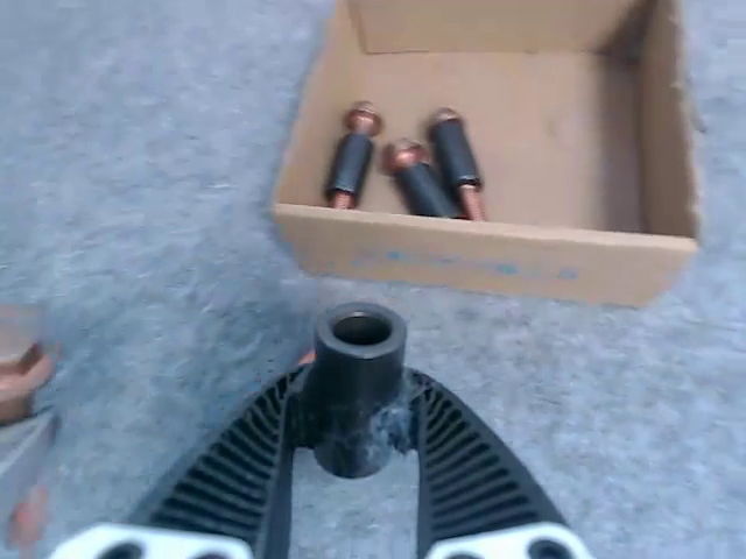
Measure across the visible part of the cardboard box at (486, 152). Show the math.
Physical size ~ 15.6 cm
Endpoints: (287, 152), (691, 152)
Apparent size = 691 - 287 = 404 px
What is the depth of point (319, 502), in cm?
20.3
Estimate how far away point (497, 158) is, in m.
0.26
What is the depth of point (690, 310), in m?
0.22
